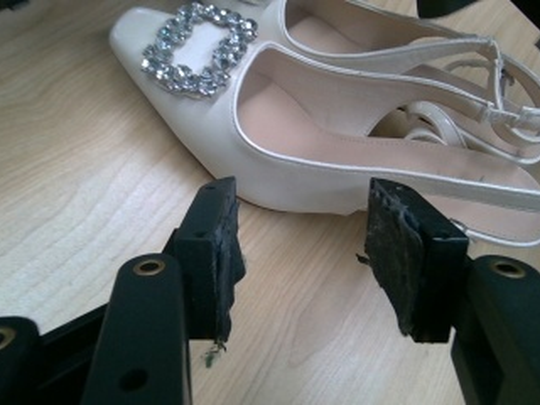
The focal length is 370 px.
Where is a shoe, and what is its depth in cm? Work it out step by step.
Pixel: (277, 132)
Opposite edges: (343, 214), (377, 74)
Apparent span = √((377 − 343)² + (214 − 74)²) = 144 px
True span ≈ 7.6 cm
Depth = focal length × true span / apparent span = 370 × 7.6 / 144 = 19.5 cm
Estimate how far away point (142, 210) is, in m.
0.176
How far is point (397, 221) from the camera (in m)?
0.086
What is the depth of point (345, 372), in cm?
18.6
